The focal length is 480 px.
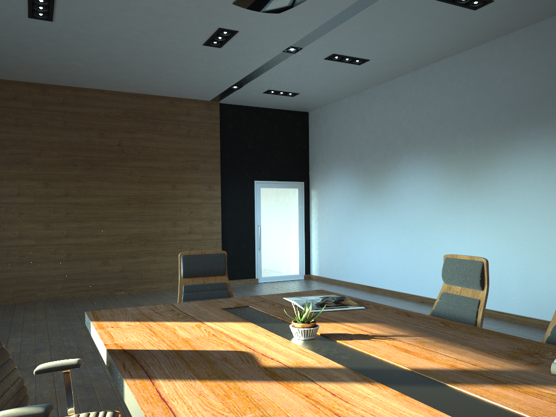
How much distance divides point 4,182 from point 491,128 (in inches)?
298

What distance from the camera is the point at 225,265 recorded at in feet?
12.9

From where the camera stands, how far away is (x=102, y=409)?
3507 millimetres

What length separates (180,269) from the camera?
3806mm

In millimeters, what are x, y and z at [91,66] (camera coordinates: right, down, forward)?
(-2837, -2498, 7315)

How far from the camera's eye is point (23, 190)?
318 inches

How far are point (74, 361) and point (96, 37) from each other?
16.6 ft

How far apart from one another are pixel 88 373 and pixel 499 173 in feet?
17.9

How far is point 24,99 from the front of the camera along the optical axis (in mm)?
8069

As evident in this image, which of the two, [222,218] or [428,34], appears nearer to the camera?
[428,34]

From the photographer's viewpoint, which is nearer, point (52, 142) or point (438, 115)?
point (438, 115)

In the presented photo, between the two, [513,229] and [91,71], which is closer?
[513,229]

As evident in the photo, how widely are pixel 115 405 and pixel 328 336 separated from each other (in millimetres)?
2049

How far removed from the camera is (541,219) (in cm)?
586

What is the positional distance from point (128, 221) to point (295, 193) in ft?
11.9

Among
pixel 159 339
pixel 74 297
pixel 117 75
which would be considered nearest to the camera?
pixel 159 339

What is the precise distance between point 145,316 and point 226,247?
22.8ft

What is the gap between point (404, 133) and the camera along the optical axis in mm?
7955

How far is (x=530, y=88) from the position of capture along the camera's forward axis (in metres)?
5.95

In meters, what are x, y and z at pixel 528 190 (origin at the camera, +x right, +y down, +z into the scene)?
(3.12, -0.50, 6.00)

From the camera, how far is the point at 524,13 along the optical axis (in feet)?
18.3

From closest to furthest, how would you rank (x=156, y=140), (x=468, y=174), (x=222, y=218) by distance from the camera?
(x=468, y=174) → (x=156, y=140) → (x=222, y=218)

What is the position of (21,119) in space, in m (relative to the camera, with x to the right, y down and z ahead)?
(-4.29, -1.87, 8.05)
